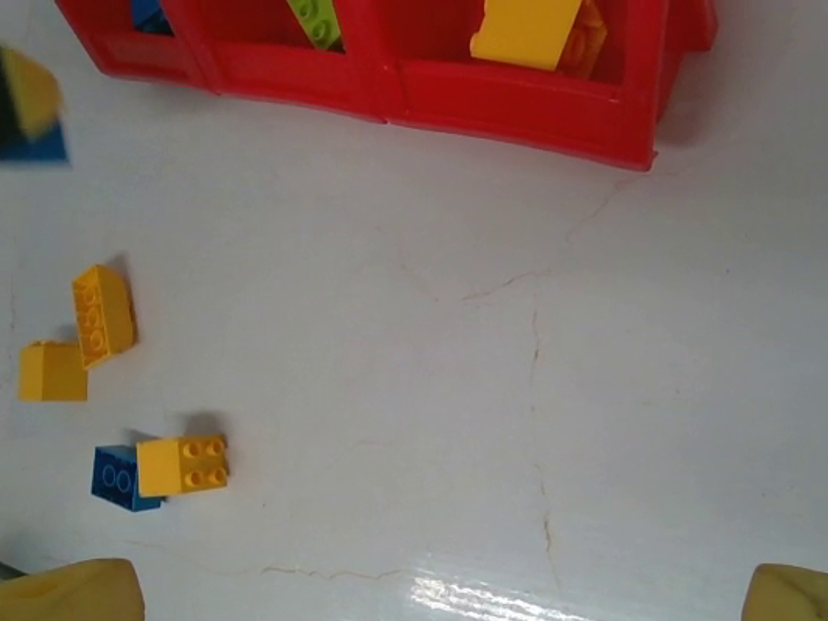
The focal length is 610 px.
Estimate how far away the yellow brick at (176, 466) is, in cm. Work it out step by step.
Physical size ≈ 5.0 cm
Edges: (137, 470), (226, 462)
Size in the image = √((226 - 137)² + (470 - 462)²) = 89 px
Depth = focal length × physical size / size in the image = 610 × 5.0 / 89 = 34.3 cm
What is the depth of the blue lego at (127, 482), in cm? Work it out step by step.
Physical size ≈ 3.7 cm
Edges: (125, 507), (131, 447)
Size in the image = √((131 - 125)² + (507 - 447)²) = 60 px
Depth = focal length × physical size / size in the image = 610 × 3.7 / 60 = 37.6 cm
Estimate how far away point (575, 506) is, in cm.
25.2
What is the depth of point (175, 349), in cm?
39.0
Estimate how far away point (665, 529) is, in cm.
23.3
